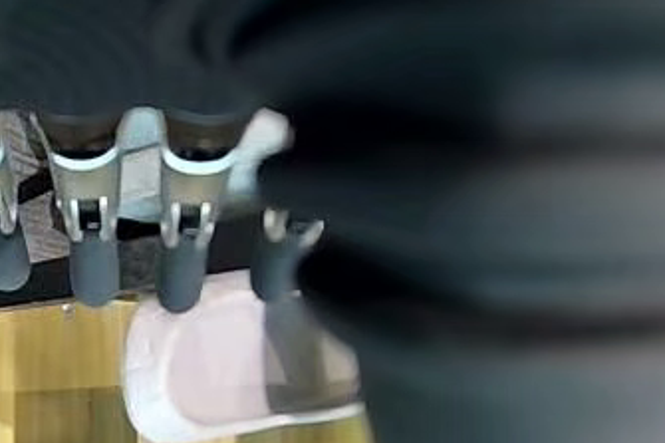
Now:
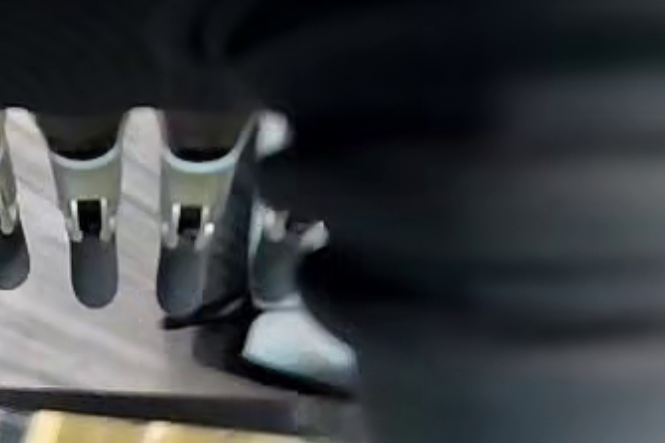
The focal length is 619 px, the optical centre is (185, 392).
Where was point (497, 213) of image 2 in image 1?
on the gripper
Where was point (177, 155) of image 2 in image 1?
on the gripper
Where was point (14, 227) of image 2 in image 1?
on the gripper
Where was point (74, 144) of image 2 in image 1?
on the gripper
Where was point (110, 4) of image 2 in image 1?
on the gripper
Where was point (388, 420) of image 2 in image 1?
on the gripper
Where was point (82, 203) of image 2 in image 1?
on the gripper
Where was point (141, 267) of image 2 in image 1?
out of view
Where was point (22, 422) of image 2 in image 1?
out of view
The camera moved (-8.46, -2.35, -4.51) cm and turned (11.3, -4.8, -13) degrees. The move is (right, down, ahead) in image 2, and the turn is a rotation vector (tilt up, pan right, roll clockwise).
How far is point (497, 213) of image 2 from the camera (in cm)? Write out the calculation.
In image 1: it moves with the camera, so can't triangulate
Depth by eye ≈ 4.9 cm
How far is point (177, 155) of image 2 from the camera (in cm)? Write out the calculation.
In image 1: it moves with the camera, so can't triangulate
Depth by eye ≈ 12.6 cm
